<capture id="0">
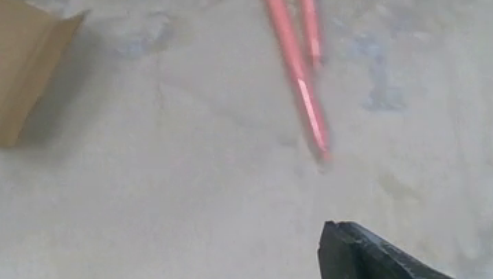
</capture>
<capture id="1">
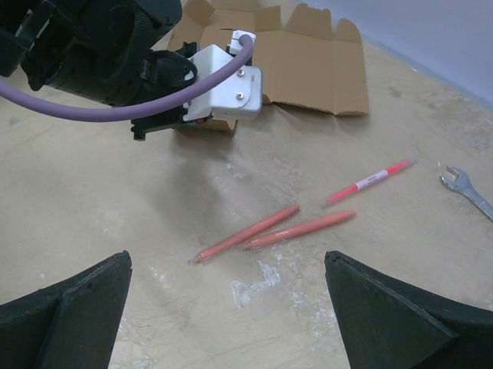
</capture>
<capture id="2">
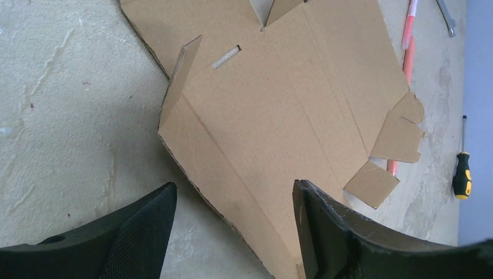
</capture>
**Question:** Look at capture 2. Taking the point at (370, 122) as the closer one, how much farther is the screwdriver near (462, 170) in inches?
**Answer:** 9.4

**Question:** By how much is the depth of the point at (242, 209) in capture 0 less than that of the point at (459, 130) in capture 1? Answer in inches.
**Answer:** 5.1

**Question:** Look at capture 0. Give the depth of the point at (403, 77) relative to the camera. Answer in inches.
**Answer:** 16.5

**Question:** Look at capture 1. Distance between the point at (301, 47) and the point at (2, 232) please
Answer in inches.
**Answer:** 20.5

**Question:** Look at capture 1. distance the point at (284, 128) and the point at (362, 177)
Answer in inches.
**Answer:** 5.0

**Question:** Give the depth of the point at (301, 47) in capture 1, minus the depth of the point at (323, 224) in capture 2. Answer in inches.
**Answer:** 19.0

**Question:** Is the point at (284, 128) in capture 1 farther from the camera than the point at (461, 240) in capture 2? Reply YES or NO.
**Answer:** NO

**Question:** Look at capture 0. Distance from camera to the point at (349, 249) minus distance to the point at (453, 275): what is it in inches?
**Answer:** -10.6

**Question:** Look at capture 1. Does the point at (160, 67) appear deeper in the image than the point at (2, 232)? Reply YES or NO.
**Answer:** NO

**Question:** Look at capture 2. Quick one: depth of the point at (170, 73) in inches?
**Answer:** 6.3

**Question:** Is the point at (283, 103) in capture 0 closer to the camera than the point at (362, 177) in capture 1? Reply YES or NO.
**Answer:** YES

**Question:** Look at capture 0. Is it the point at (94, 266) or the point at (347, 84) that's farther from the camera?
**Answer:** point at (347, 84)

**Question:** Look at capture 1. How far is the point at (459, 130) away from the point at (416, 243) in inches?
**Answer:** 8.0

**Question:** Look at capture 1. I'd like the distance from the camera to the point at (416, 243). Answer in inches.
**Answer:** 15.8

